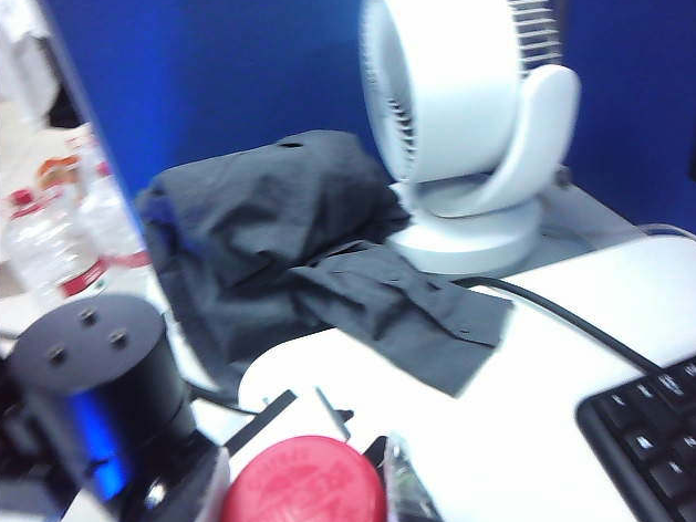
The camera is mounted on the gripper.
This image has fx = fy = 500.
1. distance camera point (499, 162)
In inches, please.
Approximately 19.7 inches.
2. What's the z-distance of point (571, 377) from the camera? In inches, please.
15.2 inches, roughly.
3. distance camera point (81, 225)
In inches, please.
Approximately 51.1 inches.
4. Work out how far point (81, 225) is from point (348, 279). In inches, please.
The distance is about 43.2 inches.
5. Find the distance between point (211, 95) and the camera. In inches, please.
Estimated at 22.8 inches.
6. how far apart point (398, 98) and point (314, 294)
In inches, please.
Best guess: 8.2 inches.
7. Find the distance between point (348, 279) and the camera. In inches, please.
Its depth is about 17.5 inches.
